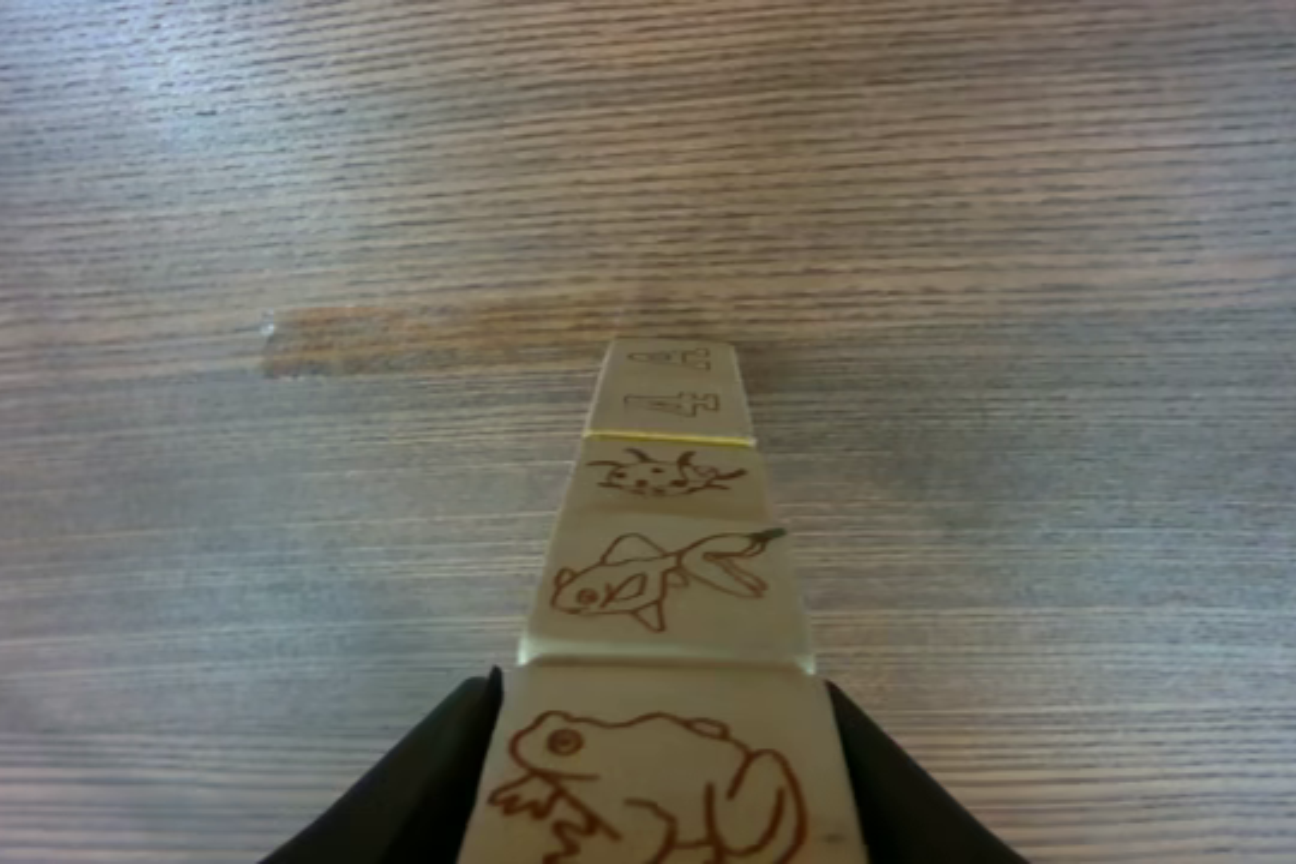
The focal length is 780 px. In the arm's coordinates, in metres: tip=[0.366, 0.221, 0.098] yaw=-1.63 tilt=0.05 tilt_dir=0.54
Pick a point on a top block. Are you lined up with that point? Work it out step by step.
Top block: at (670, 397)
Where the gripper would land: (666, 406)
Gap right in the image ≈ 0.002 m
Gap up in the image ≈ 0.018 m
Image right, in the arm's axes = (cos(yaw), sin(yaw)) = (cos(-1.63), sin(-1.63)) = (-0.059, -0.998)
Image up, in the arm's axes = (-sin(yaw), cos(yaw)) = (0.998, -0.059)
Move = gap right × image right + gap up × image up = 0.002 × (-0.059, -0.998) + 0.018 × (0.998, -0.059) = (0.018, -0.003) m
Target = tip + move = (0.366, 0.221) + (0.018, -0.003) = (0.384, 0.218) m
Distance to move = √(0.018² + (-0.003)²) = 0.018 m
Lined up (within 0.02 m)? 0.018 < 0.02, so yes
